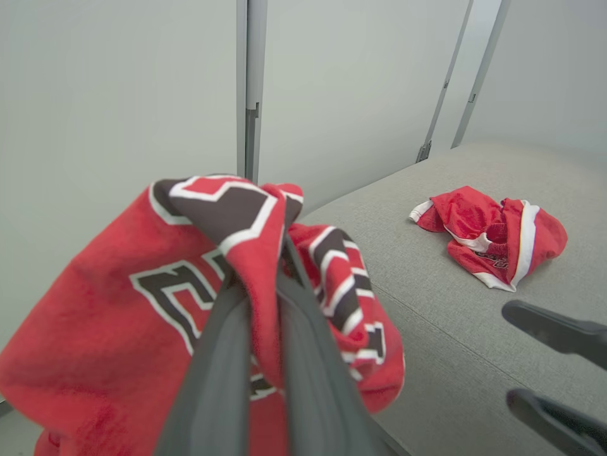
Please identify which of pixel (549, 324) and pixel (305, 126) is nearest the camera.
Pixel (549, 324)
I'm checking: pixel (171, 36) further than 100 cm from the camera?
Nope
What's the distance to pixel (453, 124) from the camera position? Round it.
About 148 cm
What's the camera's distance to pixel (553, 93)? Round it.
About 116 cm
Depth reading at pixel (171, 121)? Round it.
About 53 cm
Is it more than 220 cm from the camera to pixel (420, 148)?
Nope
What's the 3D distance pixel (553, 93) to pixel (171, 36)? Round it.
About 133 cm
